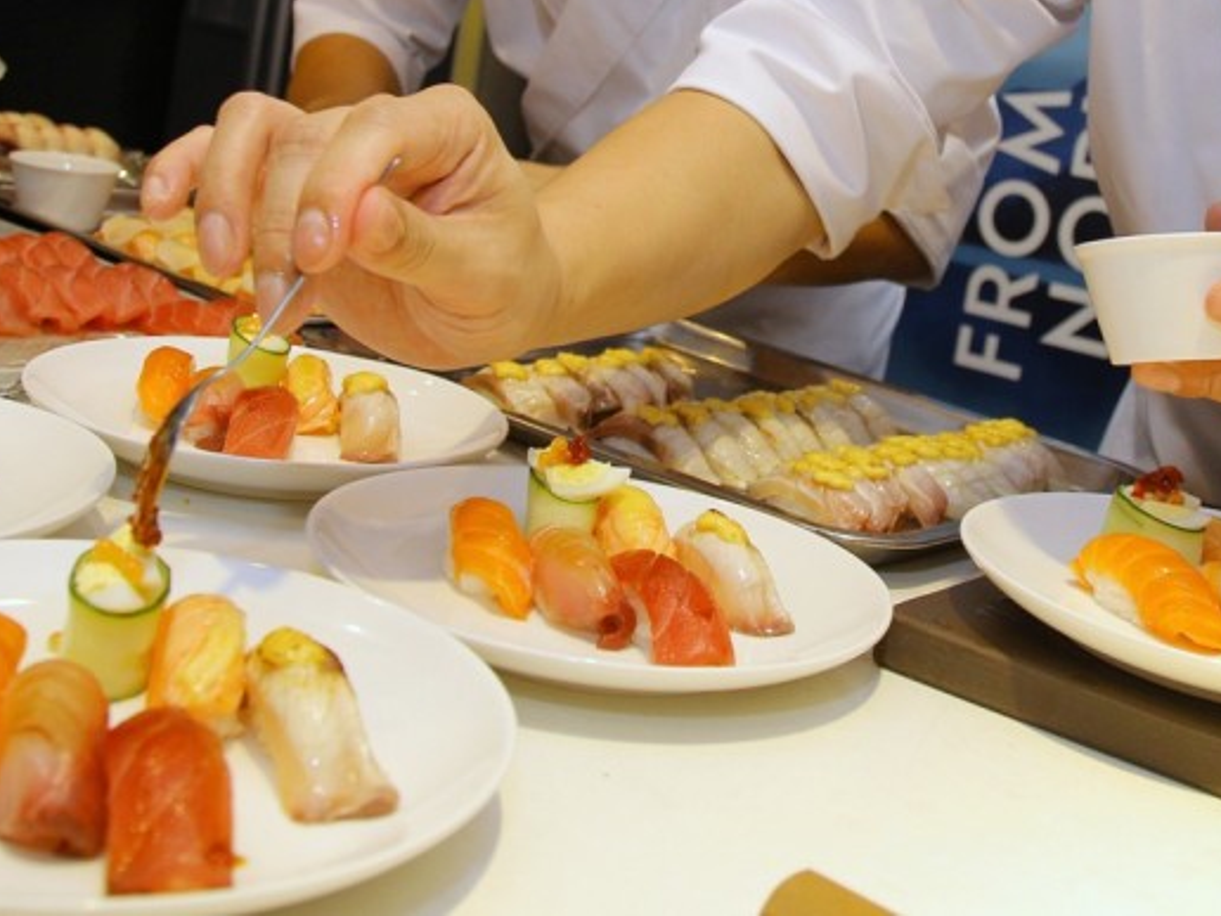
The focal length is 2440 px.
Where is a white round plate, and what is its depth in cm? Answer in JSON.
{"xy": [535, 647], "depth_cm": 93.6}
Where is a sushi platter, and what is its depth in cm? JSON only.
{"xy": [793, 377], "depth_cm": 140.6}
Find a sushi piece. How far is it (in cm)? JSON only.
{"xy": [313, 732], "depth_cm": 84.2}
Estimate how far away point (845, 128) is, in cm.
122.4
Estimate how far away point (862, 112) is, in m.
1.231
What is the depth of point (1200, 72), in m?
1.293
